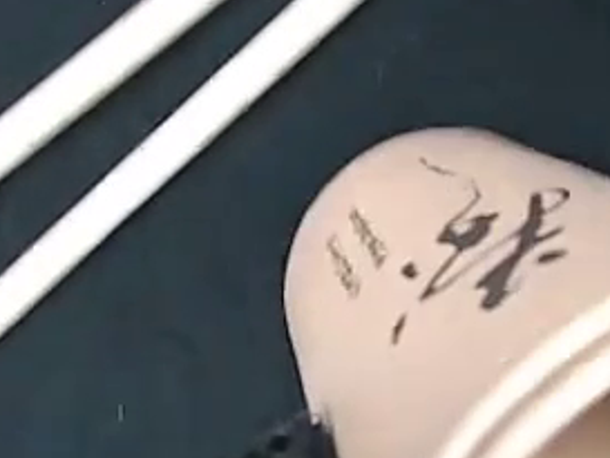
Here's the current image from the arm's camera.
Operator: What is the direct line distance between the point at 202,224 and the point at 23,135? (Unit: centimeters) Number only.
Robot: 3.1
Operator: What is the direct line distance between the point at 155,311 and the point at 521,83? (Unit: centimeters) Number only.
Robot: 7.3
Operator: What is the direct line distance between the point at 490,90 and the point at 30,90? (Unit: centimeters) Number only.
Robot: 7.3
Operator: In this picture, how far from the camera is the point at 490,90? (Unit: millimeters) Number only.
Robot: 165
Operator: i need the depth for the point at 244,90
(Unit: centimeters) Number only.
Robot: 16.4
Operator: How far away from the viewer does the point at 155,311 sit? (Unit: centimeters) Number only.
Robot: 17.9
